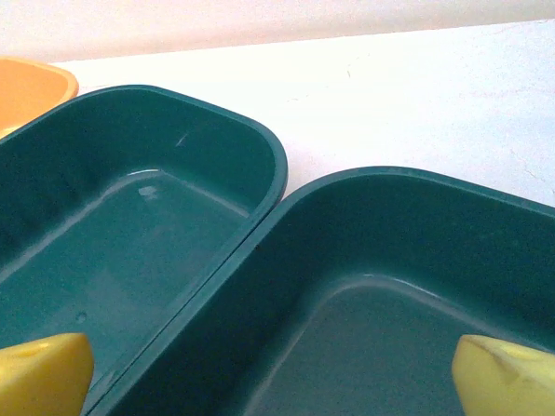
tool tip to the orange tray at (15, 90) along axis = 26.0cm
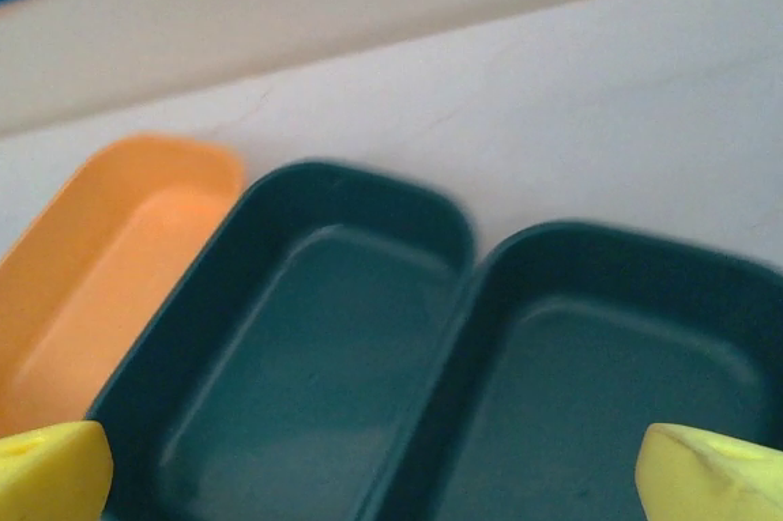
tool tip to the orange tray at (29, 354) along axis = 25.9cm
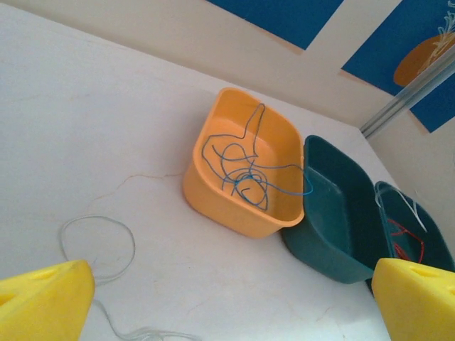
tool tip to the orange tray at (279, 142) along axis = 41.2cm
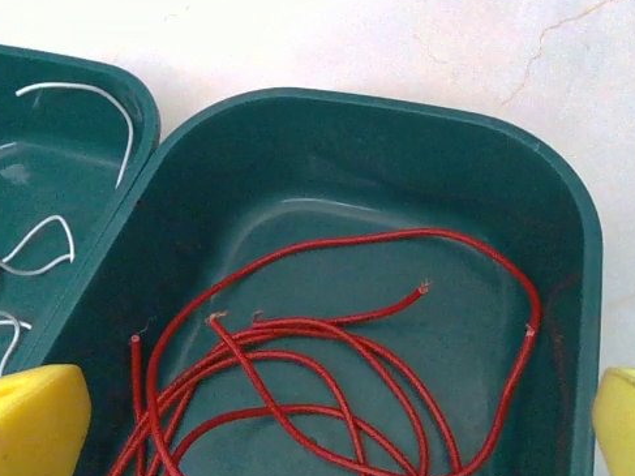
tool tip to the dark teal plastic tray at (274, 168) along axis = 15.2cm
